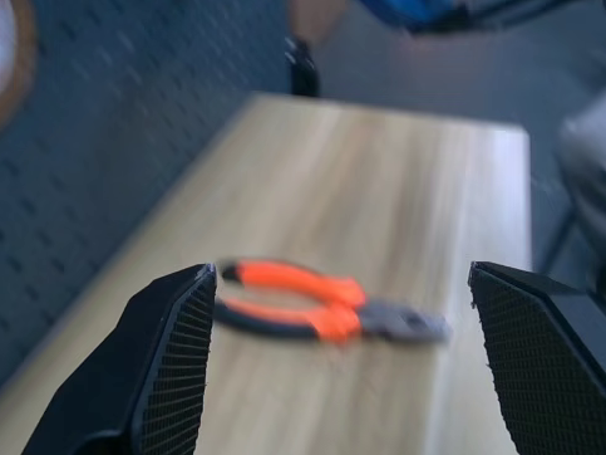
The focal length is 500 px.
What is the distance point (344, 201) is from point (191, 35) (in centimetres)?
18.4

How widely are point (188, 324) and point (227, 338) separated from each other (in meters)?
0.23

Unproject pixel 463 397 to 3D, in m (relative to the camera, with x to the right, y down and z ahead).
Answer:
(0.089, 0.094, 0.271)

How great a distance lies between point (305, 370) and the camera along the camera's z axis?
28.7 centimetres

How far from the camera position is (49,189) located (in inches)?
11.51

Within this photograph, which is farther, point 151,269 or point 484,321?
point 151,269

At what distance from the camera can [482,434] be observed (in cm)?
25.5

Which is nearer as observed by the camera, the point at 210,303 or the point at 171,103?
the point at 210,303

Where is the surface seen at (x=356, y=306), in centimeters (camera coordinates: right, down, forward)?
(3.3, 4.8, 30.4)

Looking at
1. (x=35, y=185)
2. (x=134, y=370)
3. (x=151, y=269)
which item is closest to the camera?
(x=134, y=370)

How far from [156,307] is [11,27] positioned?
222 mm

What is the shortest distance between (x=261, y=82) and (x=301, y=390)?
1.269ft

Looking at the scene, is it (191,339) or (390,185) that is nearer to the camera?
(191,339)

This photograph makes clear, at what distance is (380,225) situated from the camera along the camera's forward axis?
0.39 metres

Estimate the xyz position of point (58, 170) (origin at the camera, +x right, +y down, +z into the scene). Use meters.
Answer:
(-0.146, -0.034, 0.296)

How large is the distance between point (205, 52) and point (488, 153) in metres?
0.27

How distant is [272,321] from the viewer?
30.4cm

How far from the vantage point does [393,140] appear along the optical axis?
1.572ft

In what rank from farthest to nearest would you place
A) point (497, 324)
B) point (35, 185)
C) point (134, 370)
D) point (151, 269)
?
point (151, 269) → point (35, 185) → point (497, 324) → point (134, 370)

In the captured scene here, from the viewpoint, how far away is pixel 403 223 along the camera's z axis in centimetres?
38.6

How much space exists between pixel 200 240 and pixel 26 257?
122mm

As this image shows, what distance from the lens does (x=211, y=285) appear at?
0.10 meters

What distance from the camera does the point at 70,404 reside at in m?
0.06
